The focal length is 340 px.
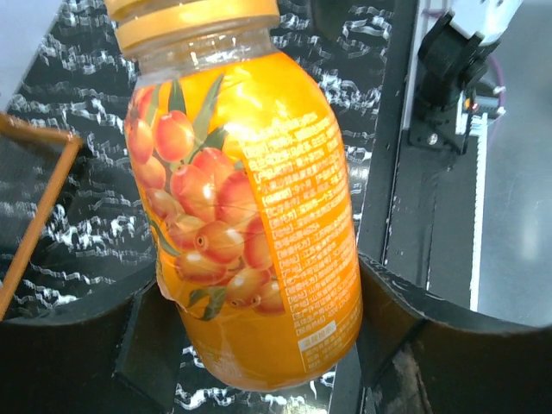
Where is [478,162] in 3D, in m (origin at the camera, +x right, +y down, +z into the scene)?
(0.313, -0.074, 0.519)

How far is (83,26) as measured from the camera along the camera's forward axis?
2.312 feet

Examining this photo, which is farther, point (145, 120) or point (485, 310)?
point (485, 310)

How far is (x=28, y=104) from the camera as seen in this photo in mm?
652

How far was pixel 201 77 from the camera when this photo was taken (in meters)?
0.073

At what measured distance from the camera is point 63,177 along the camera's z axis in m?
0.572

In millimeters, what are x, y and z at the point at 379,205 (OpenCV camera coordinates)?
(157, -7, 519)

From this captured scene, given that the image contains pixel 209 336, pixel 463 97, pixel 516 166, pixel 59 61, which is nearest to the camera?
pixel 209 336

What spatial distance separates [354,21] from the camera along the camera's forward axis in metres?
0.636

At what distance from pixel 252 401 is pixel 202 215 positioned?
45.4 cm

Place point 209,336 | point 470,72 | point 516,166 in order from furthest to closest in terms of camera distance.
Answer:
1. point 516,166
2. point 470,72
3. point 209,336

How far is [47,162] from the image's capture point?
1.979 feet

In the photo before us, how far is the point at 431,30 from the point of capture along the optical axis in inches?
17.34

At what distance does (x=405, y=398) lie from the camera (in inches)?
3.26

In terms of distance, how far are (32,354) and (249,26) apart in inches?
2.99

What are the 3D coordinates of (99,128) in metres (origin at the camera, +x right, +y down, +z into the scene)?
(-0.328, -0.152, 0.616)

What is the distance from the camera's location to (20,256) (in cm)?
52.6

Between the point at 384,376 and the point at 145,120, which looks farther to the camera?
the point at 384,376

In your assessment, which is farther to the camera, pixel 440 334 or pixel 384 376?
pixel 384 376

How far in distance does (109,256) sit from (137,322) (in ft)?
1.675

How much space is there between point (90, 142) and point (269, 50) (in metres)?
0.629

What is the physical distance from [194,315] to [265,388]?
1.28 inches
